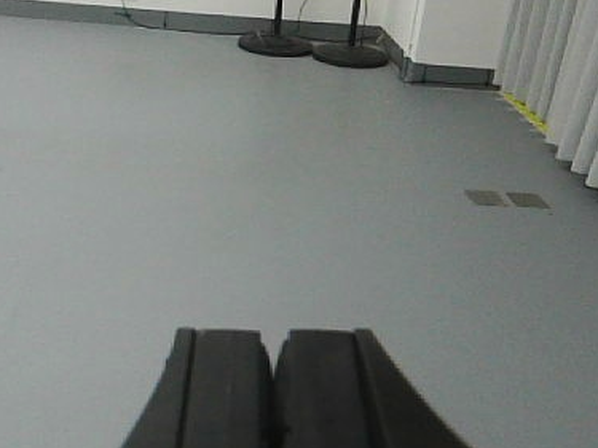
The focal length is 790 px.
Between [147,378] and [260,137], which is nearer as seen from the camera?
[147,378]

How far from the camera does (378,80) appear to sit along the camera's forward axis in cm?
361.6

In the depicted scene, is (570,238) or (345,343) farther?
(570,238)

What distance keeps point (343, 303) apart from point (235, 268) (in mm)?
291

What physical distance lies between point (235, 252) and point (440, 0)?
76.55 inches

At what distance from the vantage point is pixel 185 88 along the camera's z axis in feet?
10.592

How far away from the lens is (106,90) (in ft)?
10.203

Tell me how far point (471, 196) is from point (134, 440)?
96.67 inches

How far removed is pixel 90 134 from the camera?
8.779 ft

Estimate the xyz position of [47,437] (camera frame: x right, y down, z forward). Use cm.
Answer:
(-43.4, 36.8, 138.3)

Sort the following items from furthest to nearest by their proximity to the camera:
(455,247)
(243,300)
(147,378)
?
(455,247) → (243,300) → (147,378)

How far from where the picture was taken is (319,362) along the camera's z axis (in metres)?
0.116

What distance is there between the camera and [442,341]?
69.48 inches

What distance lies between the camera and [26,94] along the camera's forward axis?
298.2 centimetres

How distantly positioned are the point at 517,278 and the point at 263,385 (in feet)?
6.629

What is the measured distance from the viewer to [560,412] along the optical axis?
1588 mm

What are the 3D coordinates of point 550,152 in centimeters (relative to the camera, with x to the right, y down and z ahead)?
(92.3, -26.5, 293.4)

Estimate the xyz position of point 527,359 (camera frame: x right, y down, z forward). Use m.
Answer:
(0.485, 0.288, 1.731)

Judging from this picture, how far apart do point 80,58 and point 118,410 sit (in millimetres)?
2384

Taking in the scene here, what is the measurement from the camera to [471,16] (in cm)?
349.2

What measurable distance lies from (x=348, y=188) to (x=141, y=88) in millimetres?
1147

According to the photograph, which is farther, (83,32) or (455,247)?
(83,32)

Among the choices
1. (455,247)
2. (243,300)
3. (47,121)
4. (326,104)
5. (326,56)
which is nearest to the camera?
(243,300)
